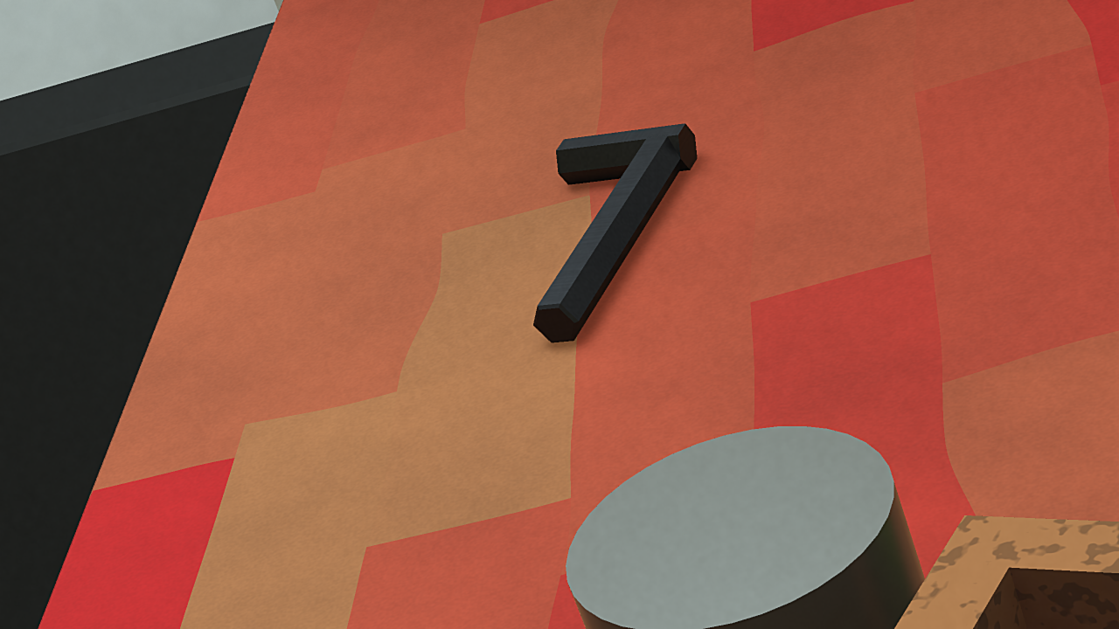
Which one is deeper in the image, the point at (x=780, y=581) or the hex key near (x=617, y=218)?
hex key near (x=617, y=218)

For this image, determine the depth of the point at (x=1115, y=379). Measure in centimeters. Just the number.
43

Guess how far the point at (x=204, y=295) is from the lens. Measure in centimeters. Just the number.
57

How far apart, point to point, are the point at (x=617, y=494) and the hex key near (x=617, y=218) in centimeters? Just the number.
22

Can you tell if the point at (x=571, y=621) is closer to the camera than the point at (x=672, y=620)? Yes or no?
No

What distance separates the point at (x=780, y=581) from the point at (x=204, y=295) in centimeters? Just the number.
31

Taking 60 cm as the threshold, is the point at (x=871, y=528) beyond it from the camera? Yes or no?
No

